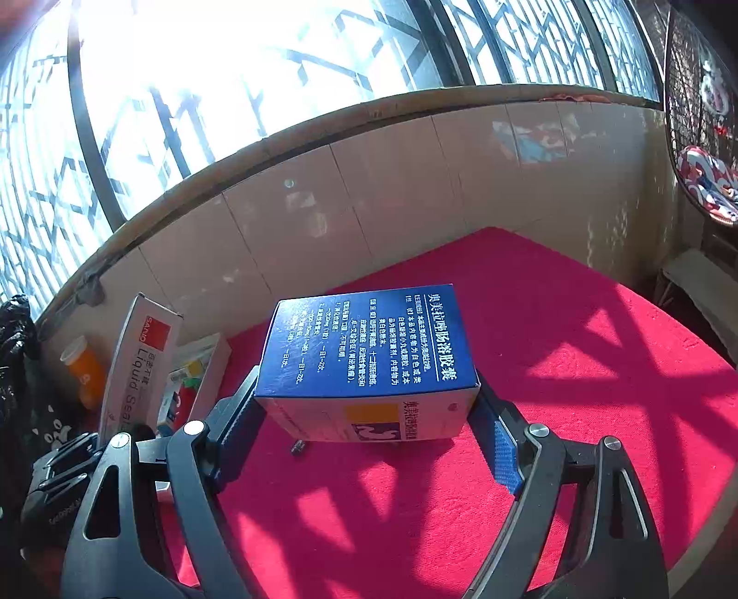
1. Depth-wise, point (447, 495) or point (410, 195): which comes first? Answer in a sentence.
Looking at point (447, 495) and point (410, 195), the camera sits closer to point (447, 495).
2. Need depth of point (485, 503) from the camera. Roughly is fine. Answer in a sentence.
Looking through the camera, point (485, 503) is about 0.16 m away.
3. How far away does point (454, 530) sit from the point where this was shot? Roughly is fine. Answer in a sentence.
In this image, the depth of point (454, 530) is roughly 0.15 m.
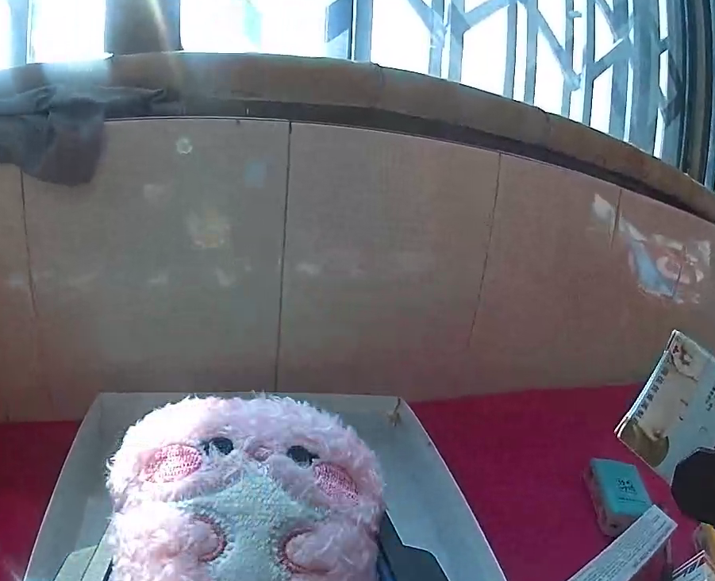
4. Depth-wise, point (117, 28) or point (328, 425): which comes first? Answer in a sentence.
Looking at point (117, 28) and point (328, 425), the camera sits closer to point (328, 425).
5. Need depth of point (568, 111) from the camera. Roughly is fine. Answer in a sentence.
Looking through the camera, point (568, 111) is about 0.74 m away.
6. How far away does point (159, 110) sit from the point where this was shot? Roughly is fine. Answer in a sentence.
In this image, the depth of point (159, 110) is roughly 0.32 m.
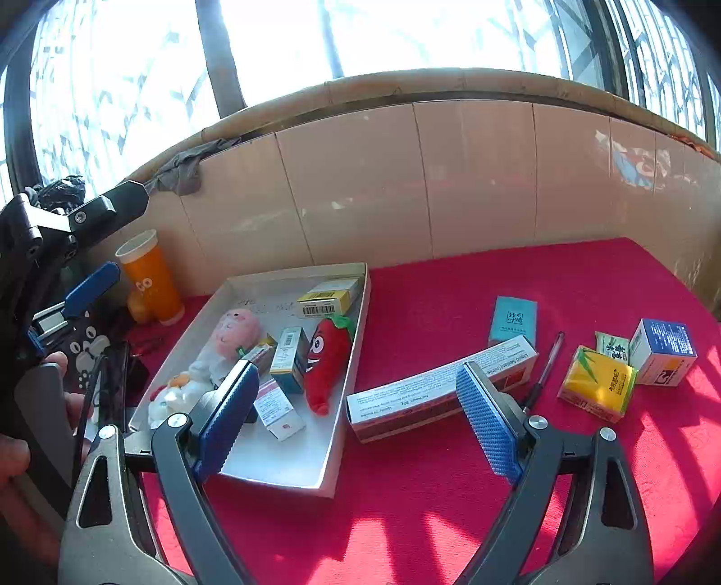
7. Depth-wise, point (481, 147) or point (171, 317): which comes first? Answer in a sentence.
Looking at point (481, 147) and point (171, 317), the camera sits closer to point (481, 147).
8. Need depth of point (485, 175) from the camera. Roughly is fine. Answer in a sentence.
Looking through the camera, point (485, 175) is about 0.36 m away.
9. How far away does point (451, 364) sit from the point where this was shot? Roughly is fine. Answer in a sentence.
In this image, the depth of point (451, 364) is roughly 0.22 m.
